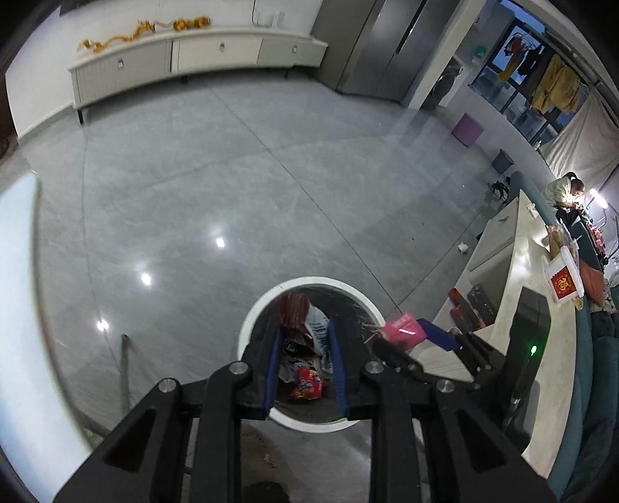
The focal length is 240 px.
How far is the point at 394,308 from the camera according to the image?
0.731 m

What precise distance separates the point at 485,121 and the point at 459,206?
2.571 metres

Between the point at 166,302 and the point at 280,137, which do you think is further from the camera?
the point at 280,137

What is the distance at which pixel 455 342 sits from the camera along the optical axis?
19.5 cm

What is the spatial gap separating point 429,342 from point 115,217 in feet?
3.283

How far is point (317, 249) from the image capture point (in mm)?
754

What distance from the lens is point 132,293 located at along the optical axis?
513 mm

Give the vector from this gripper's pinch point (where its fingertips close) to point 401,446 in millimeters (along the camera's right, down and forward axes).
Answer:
(24, 12, -88)

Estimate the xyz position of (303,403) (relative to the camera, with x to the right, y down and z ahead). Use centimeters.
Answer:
(-0.3, 26.9, 38.9)

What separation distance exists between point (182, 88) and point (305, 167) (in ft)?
3.577

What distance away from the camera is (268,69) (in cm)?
152.9

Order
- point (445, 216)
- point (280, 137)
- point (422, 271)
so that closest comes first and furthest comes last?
point (422, 271)
point (280, 137)
point (445, 216)

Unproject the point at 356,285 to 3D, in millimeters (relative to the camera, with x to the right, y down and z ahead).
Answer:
(162, 78, 733)

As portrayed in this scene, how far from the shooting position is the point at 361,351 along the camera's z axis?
0.087m

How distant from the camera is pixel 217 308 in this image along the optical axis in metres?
0.575

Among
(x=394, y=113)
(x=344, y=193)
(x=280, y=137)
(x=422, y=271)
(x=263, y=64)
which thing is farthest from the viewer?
(x=394, y=113)

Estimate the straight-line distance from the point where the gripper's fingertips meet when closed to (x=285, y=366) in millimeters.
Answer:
355

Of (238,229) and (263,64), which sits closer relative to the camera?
(238,229)

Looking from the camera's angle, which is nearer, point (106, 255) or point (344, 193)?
point (106, 255)

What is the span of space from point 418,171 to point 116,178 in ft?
5.125

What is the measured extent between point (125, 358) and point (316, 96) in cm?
182.5

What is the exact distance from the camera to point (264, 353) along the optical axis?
8.5 centimetres

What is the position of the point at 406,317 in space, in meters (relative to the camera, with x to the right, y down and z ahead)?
(0.103, 0.058, 0.222)

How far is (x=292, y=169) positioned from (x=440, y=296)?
0.788m

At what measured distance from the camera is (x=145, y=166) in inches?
28.31

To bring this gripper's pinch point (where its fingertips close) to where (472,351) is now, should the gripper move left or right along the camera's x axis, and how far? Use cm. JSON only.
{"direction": "right", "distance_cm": 16.7}

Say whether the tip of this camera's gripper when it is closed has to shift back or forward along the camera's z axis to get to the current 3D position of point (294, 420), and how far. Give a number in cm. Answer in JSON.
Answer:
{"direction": "forward", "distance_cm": 14.7}
